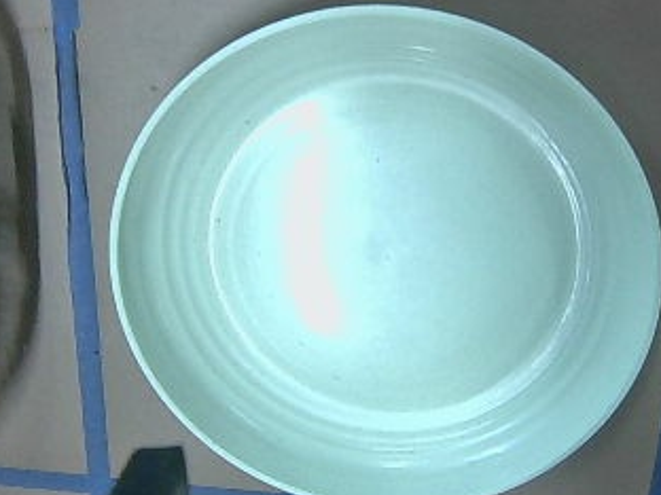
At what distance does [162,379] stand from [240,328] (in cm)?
3.5

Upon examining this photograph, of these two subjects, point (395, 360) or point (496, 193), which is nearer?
point (496, 193)

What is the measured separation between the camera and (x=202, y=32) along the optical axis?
0.35 m

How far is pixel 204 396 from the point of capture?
15.31 inches

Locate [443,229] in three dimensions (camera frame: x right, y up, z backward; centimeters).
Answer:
(4.2, 0.7, -36.0)

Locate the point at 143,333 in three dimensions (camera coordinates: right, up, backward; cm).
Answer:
(-7.0, -3.2, -37.7)

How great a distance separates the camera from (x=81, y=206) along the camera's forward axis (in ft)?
1.26

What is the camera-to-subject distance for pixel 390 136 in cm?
34.9

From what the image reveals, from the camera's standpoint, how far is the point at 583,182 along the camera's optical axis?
0.34m

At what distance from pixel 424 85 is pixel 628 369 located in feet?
0.41

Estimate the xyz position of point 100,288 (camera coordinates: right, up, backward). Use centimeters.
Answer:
(-9.0, -1.6, -39.9)

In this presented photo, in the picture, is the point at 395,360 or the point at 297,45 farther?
the point at 395,360

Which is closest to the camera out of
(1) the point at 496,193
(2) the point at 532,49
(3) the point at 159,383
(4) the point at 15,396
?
(2) the point at 532,49

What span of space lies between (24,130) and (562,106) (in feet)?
0.65

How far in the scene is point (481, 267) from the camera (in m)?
0.36

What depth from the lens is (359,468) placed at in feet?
1.29

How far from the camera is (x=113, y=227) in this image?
1.166ft

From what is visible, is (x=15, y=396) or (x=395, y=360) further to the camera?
(x=15, y=396)

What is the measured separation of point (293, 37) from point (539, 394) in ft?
0.54

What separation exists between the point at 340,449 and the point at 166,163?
132 mm

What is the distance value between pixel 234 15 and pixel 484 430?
0.18m

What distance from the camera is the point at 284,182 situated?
36.1 cm

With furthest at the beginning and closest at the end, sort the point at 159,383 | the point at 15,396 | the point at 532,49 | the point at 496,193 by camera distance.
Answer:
the point at 15,396 → the point at 159,383 → the point at 496,193 → the point at 532,49
